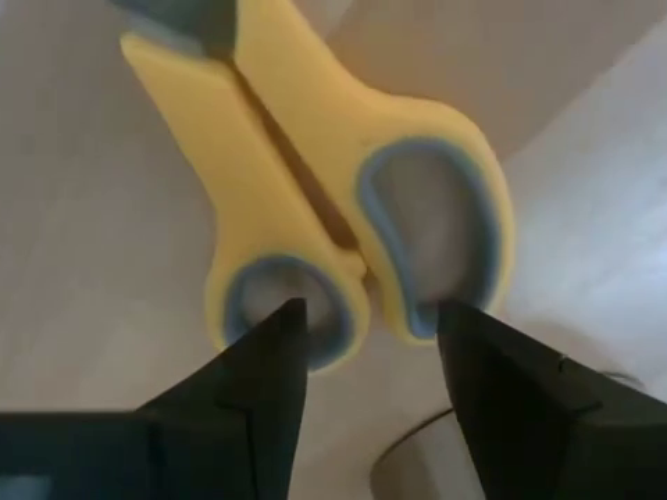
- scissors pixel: (349,156)
